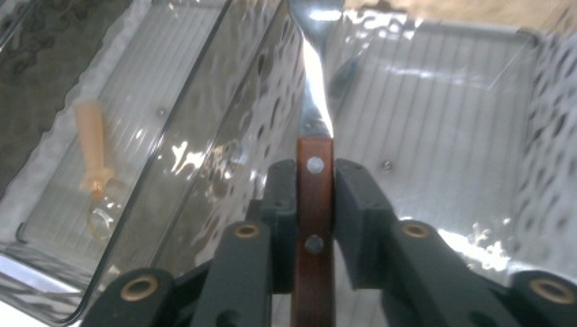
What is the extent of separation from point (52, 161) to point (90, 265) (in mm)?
97

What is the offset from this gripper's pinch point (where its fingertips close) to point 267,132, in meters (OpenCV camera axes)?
(-0.022, -0.025, 0.070)

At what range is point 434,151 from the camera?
7.45 inches

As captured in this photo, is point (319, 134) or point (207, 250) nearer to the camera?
point (319, 134)

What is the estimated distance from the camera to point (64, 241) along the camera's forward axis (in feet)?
0.710

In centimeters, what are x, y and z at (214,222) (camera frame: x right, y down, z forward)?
(-3.7, 3.0, 15.0)

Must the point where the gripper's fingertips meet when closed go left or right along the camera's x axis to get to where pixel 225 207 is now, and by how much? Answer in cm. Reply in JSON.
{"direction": "left", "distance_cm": 4.2}

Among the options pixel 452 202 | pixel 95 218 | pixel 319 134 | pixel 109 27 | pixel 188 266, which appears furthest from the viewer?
pixel 109 27

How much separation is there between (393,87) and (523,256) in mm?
127

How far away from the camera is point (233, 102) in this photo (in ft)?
0.459

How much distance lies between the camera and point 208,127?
0.570ft

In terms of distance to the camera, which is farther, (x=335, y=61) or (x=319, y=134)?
(x=335, y=61)

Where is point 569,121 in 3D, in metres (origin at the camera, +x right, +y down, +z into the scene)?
(0.136, -0.020, 0.142)

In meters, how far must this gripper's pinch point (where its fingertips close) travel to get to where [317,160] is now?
0.027

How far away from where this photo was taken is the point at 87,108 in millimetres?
240

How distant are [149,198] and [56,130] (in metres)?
0.163

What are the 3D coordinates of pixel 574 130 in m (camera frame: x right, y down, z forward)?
(0.133, -0.016, 0.137)

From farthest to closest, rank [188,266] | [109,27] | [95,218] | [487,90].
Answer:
[109,27] → [95,218] → [487,90] → [188,266]

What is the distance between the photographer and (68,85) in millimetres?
239

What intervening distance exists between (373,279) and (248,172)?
0.365ft

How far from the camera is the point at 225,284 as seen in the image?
0.052m

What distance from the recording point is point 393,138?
0.198m

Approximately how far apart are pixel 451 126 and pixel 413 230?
0.503 feet

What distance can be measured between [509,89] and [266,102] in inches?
6.39

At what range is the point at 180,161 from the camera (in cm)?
15.4

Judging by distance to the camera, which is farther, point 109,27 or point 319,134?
point 109,27

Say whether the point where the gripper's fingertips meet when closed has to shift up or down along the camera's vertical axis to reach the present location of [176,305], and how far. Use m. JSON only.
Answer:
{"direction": "down", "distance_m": 0.021}
